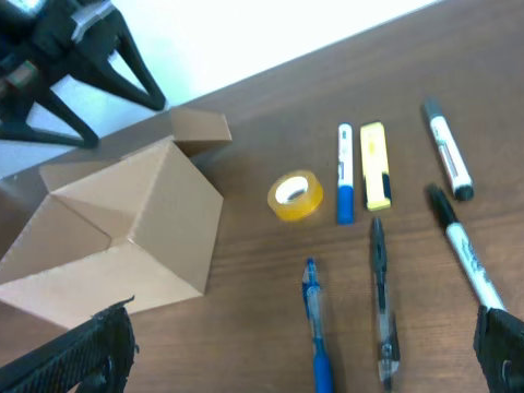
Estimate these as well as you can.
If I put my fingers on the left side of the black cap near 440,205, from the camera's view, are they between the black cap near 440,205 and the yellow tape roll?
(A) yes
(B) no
A
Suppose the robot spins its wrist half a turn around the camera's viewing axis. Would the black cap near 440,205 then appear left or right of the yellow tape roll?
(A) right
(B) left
B
